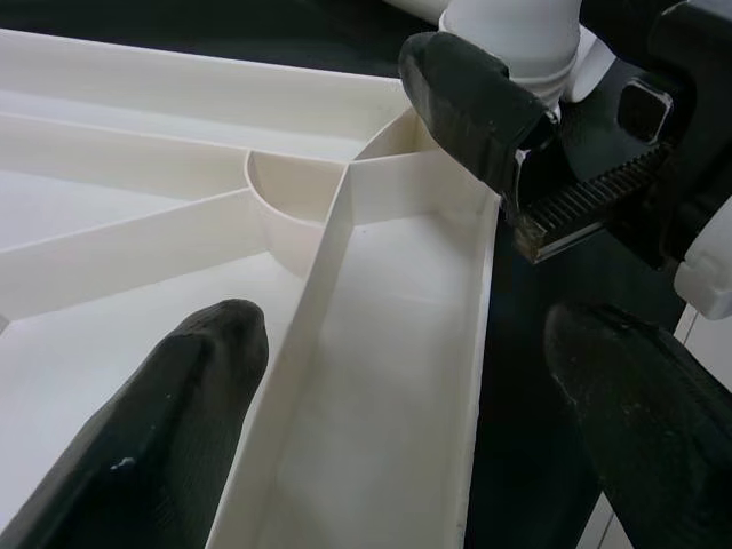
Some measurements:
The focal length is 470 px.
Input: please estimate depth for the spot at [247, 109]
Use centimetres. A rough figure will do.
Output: Somewhere near 22 cm.
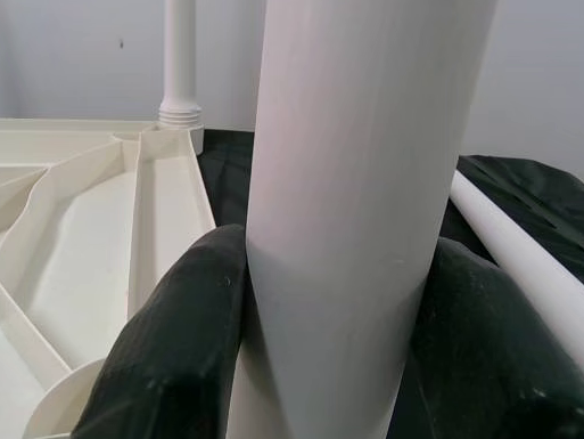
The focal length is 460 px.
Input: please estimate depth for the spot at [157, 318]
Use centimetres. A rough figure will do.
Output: Somewhere near 6 cm.
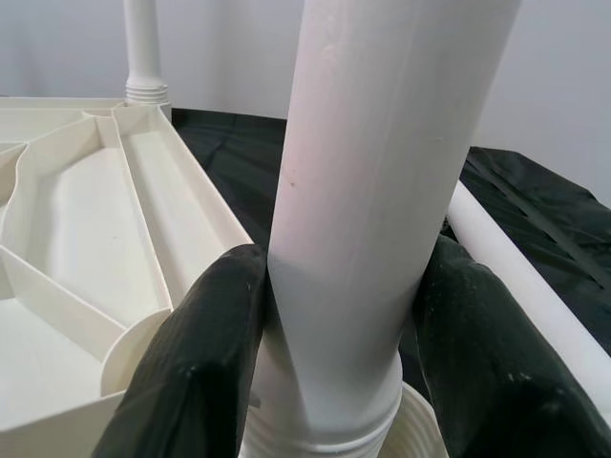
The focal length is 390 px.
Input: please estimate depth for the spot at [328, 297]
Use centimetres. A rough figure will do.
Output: Somewhere near 7 cm.
